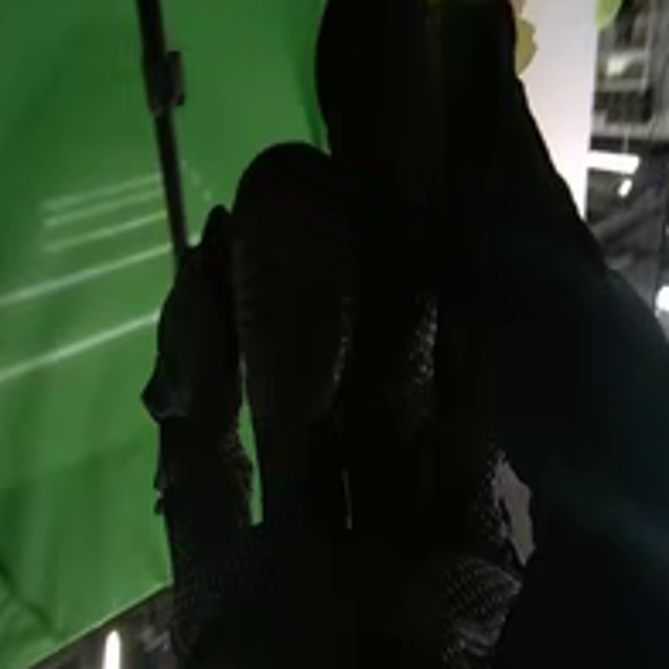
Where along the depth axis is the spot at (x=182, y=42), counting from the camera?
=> Around 43.3 inches.
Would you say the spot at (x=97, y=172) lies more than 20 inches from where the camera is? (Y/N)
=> Y.
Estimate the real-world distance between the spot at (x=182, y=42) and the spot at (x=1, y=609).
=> 42.7 inches or so.
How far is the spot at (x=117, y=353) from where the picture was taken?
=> About 47.4 inches.
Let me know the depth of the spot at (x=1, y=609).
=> Its depth is about 45.1 inches.
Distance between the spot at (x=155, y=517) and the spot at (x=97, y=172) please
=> About 26.2 inches apart.
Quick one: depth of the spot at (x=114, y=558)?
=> Depth: 50.9 inches.
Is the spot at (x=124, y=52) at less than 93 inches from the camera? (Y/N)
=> Y.
